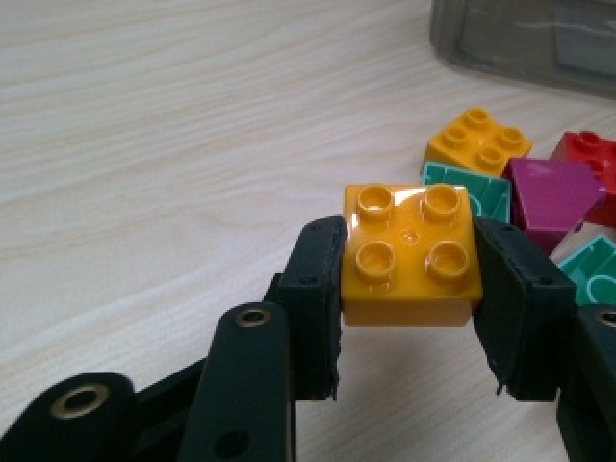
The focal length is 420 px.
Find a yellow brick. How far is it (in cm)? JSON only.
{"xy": [409, 268], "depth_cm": 9.2}
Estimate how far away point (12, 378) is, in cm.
12.3
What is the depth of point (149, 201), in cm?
16.3
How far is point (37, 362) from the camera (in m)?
0.126
